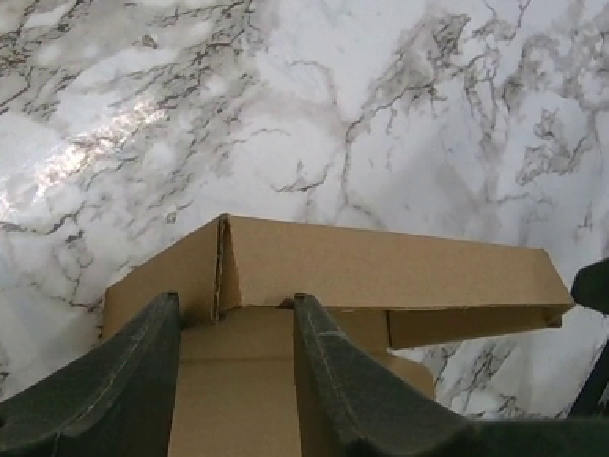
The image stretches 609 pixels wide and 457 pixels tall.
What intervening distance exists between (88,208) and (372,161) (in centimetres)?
13.9

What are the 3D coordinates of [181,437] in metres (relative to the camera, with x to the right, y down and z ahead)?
(-0.043, 0.073, 0.211)

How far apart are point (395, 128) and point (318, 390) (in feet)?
0.771

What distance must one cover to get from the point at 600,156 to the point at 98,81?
337mm

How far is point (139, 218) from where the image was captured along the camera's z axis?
0.719 ft

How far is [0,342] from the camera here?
0.184 m

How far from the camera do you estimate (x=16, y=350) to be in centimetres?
18.6

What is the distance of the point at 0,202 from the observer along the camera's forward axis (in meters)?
0.192

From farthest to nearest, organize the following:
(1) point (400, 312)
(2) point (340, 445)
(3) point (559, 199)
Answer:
(3) point (559, 199) > (1) point (400, 312) > (2) point (340, 445)

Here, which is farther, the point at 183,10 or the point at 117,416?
the point at 183,10

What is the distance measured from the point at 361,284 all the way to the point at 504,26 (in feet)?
0.930

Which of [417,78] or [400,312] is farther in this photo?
[417,78]

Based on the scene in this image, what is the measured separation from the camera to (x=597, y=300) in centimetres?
23.4

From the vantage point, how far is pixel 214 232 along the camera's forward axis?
0.146 meters

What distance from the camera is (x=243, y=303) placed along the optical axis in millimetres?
138

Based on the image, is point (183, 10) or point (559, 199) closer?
point (183, 10)

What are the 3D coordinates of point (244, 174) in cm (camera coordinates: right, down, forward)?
(-2.5, -2.2, 25.0)

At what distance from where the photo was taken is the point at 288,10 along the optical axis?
0.927 feet

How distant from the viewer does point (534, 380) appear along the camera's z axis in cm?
33.4

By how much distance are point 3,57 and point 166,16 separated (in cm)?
6.8

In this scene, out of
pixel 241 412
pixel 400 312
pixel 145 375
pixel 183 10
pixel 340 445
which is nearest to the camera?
pixel 340 445

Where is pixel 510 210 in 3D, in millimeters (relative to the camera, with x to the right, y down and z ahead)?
(114, -10, 351)

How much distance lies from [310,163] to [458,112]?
11.1 cm
